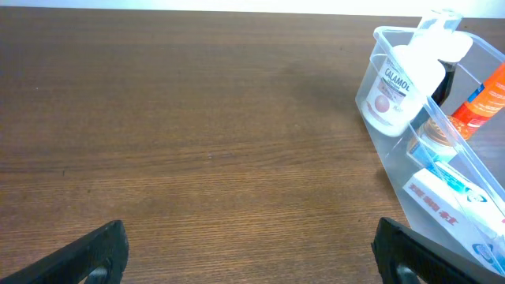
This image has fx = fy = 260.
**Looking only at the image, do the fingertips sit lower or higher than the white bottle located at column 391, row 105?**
lower

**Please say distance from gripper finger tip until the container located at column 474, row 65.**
36.3 centimeters

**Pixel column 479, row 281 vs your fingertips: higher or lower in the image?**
lower

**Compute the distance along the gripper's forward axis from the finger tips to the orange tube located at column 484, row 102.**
17.4 centimeters

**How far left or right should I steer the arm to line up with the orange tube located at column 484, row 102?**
right: 23.1 centimeters

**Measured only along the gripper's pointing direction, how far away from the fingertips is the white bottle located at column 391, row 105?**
21.2 centimeters

